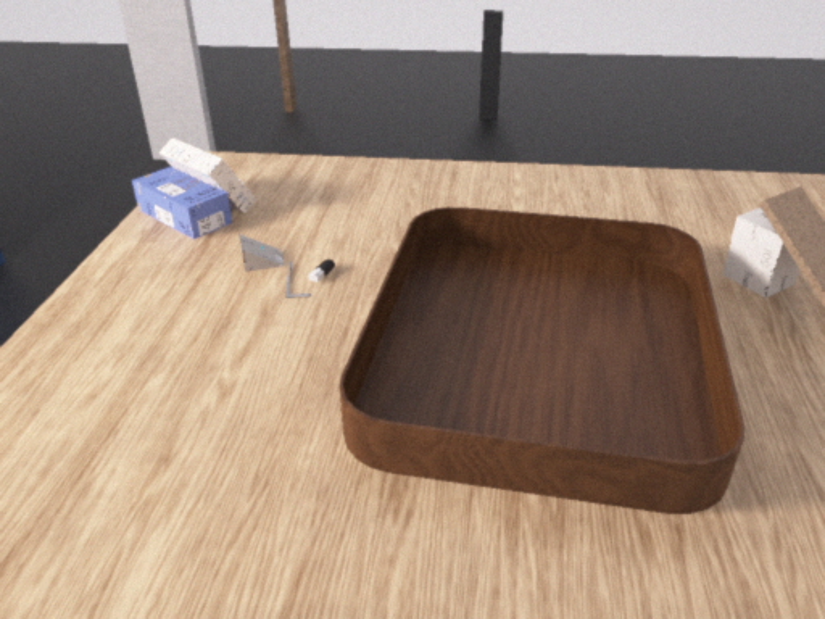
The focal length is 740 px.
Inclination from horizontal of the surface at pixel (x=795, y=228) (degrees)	37
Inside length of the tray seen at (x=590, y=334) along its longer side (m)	0.38
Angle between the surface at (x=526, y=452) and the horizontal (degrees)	90
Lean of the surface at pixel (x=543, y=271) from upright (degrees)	90
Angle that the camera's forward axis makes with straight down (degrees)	56
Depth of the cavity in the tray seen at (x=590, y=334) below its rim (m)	0.05
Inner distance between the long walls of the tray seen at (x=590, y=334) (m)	0.32
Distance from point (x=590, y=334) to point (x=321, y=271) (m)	0.31
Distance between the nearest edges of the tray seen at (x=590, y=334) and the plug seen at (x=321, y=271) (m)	0.08
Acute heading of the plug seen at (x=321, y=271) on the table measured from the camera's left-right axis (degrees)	64
